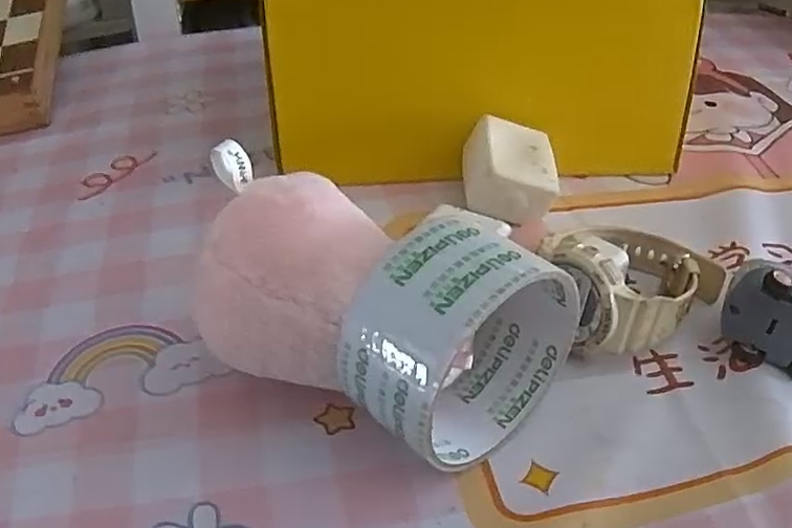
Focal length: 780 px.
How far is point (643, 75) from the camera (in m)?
0.400
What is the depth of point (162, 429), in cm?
31.2
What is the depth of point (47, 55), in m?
0.525
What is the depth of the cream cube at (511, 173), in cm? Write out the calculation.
True size ≈ 5.5 cm
Endpoints: (462, 157), (560, 190)
Size in the image = sqrt((560 - 462)^2 + (190 - 157)^2) = 103 px
Depth = focal length * true size / size in the image = 780 * 5.5 / 103 = 41.7 cm
